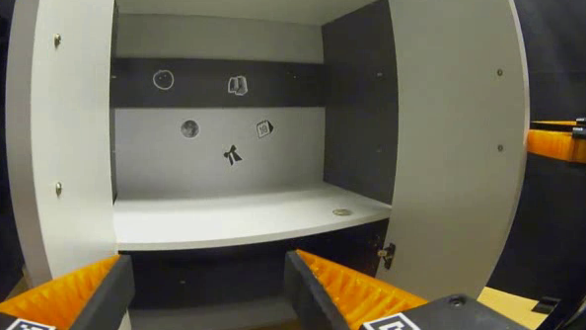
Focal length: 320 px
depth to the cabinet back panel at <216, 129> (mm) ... 675
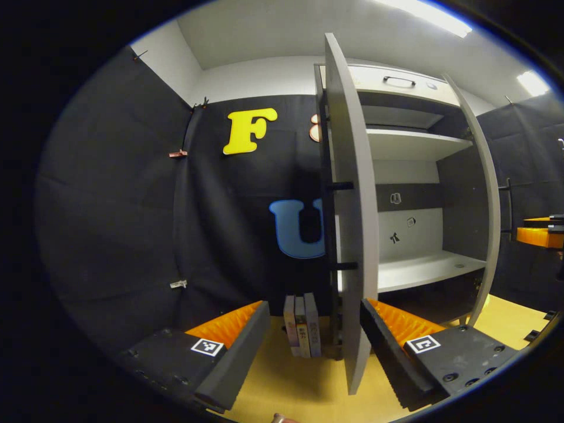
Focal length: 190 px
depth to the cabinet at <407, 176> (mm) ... 619
